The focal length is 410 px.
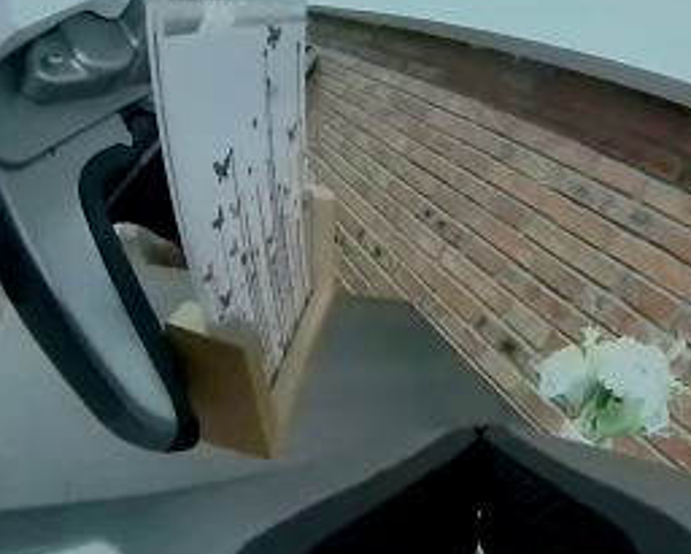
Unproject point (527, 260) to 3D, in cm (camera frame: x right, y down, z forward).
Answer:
(37.4, -3.0, 79.2)

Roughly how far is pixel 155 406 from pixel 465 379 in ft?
2.545

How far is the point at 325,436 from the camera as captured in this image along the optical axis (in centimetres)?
54.9

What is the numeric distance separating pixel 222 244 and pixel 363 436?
519 mm

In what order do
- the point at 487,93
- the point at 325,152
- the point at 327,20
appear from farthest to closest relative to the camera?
the point at 327,20
the point at 325,152
the point at 487,93

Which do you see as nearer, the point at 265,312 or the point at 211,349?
the point at 211,349

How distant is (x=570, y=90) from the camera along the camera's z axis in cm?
73.4

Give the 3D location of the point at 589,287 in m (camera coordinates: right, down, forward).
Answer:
(0.449, 0.029, 0.671)

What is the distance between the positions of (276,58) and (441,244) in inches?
36.18

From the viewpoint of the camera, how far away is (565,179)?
732 millimetres

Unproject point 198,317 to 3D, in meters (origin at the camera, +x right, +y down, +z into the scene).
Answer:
(-0.042, 0.012, 0.122)

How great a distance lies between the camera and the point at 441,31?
0.999m

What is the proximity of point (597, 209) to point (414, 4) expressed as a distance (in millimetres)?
829

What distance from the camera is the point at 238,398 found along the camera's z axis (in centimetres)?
12.7

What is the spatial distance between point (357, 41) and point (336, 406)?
1.454 m

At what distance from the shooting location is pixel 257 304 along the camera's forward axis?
0.139 meters

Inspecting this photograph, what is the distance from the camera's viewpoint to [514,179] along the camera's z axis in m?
0.840

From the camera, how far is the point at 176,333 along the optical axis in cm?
12.1

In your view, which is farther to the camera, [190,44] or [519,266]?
[519,266]

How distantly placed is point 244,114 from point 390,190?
1121 mm

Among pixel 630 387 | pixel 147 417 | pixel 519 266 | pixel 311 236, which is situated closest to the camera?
pixel 147 417

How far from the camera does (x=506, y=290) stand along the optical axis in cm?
82.9
